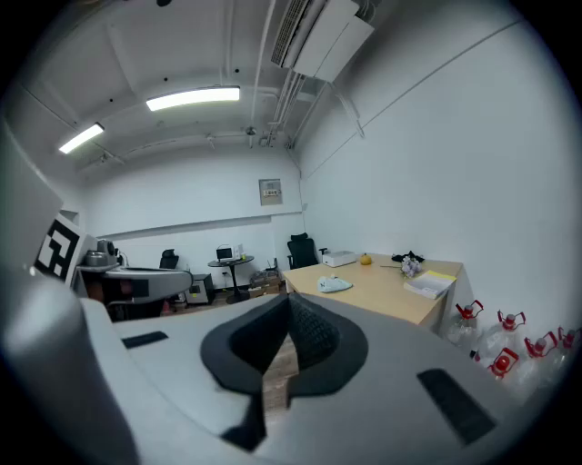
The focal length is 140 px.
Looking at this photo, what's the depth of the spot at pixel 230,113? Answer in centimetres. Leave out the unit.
188.7
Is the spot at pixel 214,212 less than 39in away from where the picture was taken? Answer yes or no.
no
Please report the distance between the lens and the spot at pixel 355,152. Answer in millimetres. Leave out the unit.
1397
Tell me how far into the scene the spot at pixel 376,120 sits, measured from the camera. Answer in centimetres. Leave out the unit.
103.1
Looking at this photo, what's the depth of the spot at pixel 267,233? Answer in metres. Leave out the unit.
2.672
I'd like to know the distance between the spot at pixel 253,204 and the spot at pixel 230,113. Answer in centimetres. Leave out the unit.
174.2
